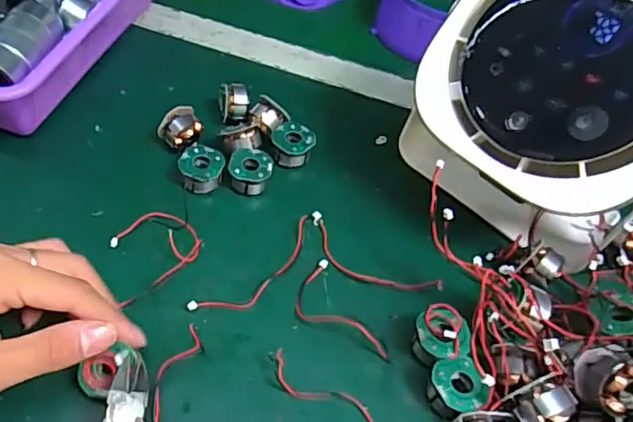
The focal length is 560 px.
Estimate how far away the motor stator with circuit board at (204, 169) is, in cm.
41.0
